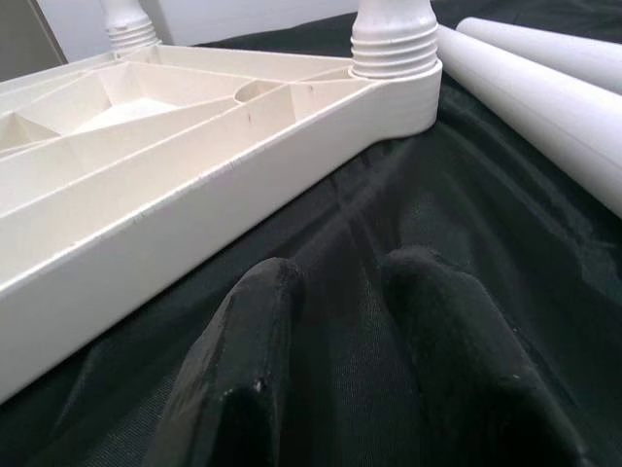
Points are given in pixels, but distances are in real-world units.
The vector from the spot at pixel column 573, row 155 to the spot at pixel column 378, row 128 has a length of 87 millimeters.
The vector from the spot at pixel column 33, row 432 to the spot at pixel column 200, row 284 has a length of 62 millimeters.
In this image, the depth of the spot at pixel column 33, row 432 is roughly 107 millimeters.
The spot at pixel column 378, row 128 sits 202 millimeters from the camera.
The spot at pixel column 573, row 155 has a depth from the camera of 151 millimeters.
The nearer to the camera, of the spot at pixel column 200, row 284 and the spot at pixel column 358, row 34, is the spot at pixel column 200, row 284.
